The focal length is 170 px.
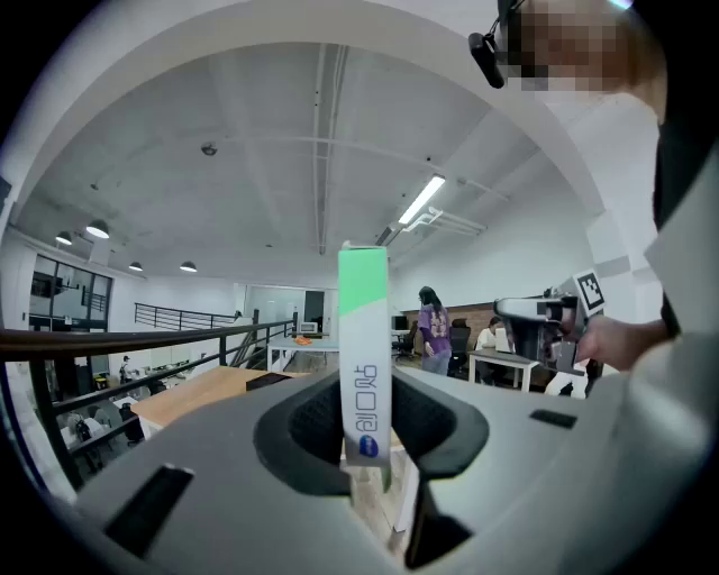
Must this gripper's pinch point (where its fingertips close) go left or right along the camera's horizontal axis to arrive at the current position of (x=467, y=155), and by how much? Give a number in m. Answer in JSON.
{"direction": "right", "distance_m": 1.505}

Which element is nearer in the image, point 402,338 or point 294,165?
point 294,165

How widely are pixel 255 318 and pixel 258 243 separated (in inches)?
100.55

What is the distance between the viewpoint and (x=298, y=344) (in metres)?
2.429

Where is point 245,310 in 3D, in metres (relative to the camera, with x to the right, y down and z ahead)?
(-4.758, 0.988, 6.078)

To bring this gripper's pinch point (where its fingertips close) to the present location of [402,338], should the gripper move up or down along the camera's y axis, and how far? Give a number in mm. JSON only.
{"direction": "down", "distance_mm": 1632}

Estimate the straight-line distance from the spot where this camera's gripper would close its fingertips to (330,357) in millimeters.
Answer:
4906

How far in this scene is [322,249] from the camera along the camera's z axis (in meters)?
5.626

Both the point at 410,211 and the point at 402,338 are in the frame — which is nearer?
the point at 410,211

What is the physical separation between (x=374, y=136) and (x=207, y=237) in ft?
18.490

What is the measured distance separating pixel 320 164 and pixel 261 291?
576.8cm

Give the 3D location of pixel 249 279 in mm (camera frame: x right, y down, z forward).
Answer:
(-3991, -259, 5381)

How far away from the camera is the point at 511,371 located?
211.7 cm

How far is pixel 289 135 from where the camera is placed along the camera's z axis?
1.762 m

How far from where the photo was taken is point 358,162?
2.250m

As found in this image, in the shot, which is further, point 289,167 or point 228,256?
point 228,256

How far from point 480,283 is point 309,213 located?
3.994 metres

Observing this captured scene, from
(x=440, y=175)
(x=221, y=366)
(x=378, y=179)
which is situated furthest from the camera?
(x=378, y=179)

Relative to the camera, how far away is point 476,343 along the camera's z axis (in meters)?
2.341

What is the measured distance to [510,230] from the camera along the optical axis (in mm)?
2220

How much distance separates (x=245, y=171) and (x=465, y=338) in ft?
15.795

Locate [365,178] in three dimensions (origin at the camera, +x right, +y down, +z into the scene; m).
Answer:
(0.057, -1.838, 2.581)

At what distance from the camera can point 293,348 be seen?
223.2 centimetres

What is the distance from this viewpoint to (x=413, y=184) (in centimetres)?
267.7

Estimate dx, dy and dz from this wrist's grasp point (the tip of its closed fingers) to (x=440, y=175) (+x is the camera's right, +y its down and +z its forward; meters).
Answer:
(1.011, -1.492, 1.745)

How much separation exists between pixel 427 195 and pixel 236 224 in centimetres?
468.6

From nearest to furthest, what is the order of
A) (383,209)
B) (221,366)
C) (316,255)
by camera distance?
(221,366) → (383,209) → (316,255)
